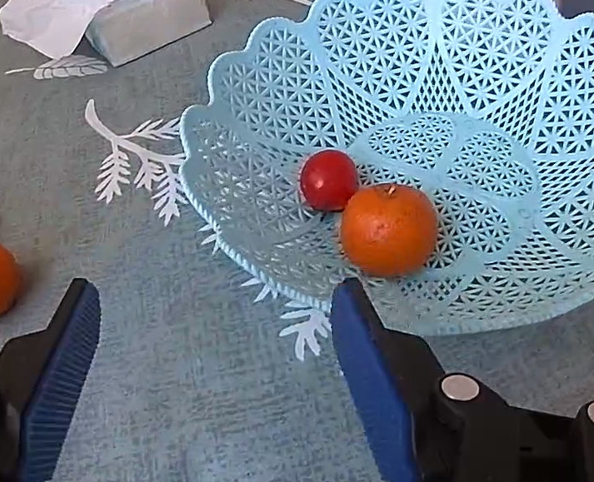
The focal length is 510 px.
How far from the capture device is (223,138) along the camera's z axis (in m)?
0.228

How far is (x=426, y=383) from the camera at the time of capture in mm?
88

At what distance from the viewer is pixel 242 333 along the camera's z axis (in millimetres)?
202

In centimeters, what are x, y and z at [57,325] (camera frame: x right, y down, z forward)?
(-4.7, 1.8, 9.4)

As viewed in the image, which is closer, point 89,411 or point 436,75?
point 89,411

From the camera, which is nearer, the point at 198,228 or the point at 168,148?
the point at 198,228

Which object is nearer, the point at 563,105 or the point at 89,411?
the point at 89,411

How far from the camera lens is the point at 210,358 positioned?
19.5 centimetres

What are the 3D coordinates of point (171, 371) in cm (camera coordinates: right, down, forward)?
(-4.7, 5.2, 19.2)

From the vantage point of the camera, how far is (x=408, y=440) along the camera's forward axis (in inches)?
3.02

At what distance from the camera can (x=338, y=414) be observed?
0.574ft

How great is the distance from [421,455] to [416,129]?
213 millimetres

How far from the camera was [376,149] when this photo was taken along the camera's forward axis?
25.9cm

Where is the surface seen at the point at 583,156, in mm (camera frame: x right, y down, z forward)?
(137, -34, 213)

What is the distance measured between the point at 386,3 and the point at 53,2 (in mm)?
258

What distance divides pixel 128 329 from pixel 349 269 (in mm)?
94

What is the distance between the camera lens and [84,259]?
0.234 meters

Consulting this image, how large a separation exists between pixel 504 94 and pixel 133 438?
9.44 inches

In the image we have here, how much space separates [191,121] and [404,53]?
0.439 ft

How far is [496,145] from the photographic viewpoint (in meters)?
0.245

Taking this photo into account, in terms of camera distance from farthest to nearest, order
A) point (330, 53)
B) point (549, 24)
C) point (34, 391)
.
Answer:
point (330, 53) → point (549, 24) → point (34, 391)

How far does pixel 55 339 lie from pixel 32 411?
0.066 ft

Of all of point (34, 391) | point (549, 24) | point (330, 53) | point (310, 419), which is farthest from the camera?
point (330, 53)
